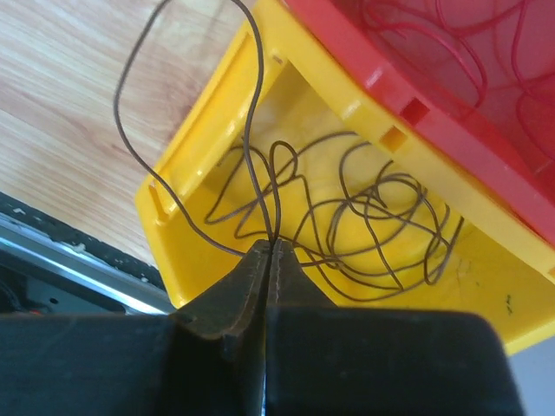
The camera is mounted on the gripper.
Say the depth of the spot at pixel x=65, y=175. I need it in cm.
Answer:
22.3cm
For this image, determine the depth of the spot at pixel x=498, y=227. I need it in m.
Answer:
0.129m
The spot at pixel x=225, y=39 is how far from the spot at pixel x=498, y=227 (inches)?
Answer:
5.6in
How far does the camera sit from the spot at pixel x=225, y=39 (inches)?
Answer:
6.9in
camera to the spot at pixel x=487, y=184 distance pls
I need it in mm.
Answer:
122mm
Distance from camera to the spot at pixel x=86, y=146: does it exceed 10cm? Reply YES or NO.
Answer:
YES
